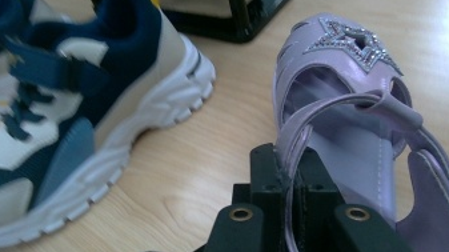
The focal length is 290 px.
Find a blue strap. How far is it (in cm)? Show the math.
Pixel: (52, 71)
Edges: (50, 86), (59, 54)
Size in pixels = √((59 − 50)² + (86 − 54)²) = 33 px
Physical size ≈ 1.9 cm
Depth = focal length × physical size ÷ size in pixels = 290 × 1.9 ÷ 33 = 16.7 cm
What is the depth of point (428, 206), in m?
0.108
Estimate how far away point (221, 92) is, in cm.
27.0
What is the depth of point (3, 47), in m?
0.277
